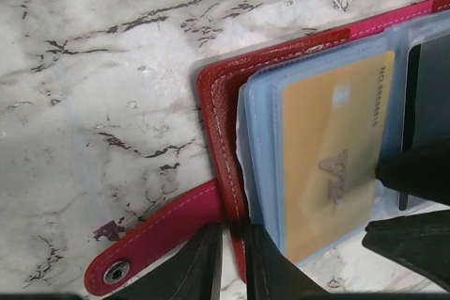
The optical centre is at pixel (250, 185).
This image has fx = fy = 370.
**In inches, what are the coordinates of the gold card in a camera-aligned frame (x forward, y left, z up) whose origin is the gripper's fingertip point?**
(-0.5, -1.5, 1.8)

